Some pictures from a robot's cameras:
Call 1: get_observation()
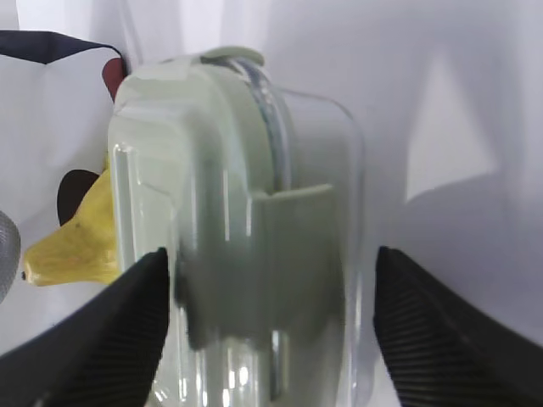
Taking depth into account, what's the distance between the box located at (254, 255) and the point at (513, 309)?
Best guess: 6.8 centimeters.
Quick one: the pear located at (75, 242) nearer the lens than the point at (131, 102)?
No
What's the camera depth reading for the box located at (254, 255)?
I'd say 9.7 centimeters.
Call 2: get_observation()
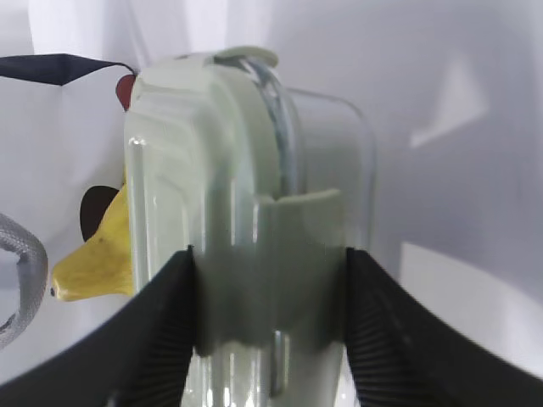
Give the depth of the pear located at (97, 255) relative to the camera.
22.3 centimeters or so.
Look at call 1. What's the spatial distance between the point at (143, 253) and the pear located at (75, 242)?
Roughly 9.1 centimeters in a straight line.
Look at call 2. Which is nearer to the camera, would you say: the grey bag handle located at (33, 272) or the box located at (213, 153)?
Going with the box.
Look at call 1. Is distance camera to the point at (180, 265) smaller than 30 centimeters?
Yes
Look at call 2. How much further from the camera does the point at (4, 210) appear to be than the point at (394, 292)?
About 16.1 centimeters.
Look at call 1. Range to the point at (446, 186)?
That's 11.7 centimeters.
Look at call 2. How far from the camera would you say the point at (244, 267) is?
Approximately 10.0 centimeters.
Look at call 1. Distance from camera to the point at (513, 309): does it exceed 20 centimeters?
No
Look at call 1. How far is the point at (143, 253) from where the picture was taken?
It's about 14.5 centimeters away.
